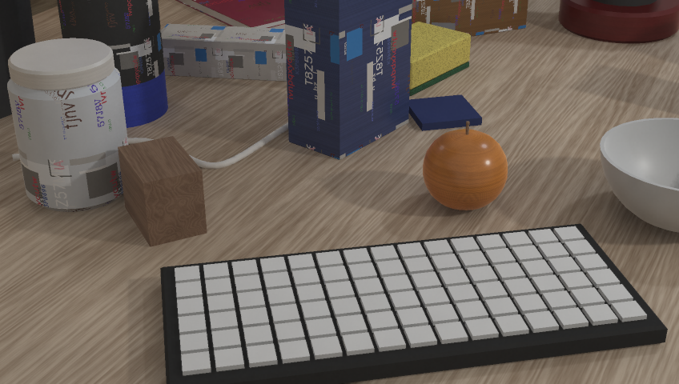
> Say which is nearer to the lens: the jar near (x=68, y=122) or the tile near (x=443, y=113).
The jar.
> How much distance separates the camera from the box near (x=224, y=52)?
Approx. 983 mm.
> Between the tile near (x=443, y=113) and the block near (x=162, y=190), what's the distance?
Approx. 311 mm.
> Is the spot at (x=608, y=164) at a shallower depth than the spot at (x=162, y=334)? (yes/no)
No.
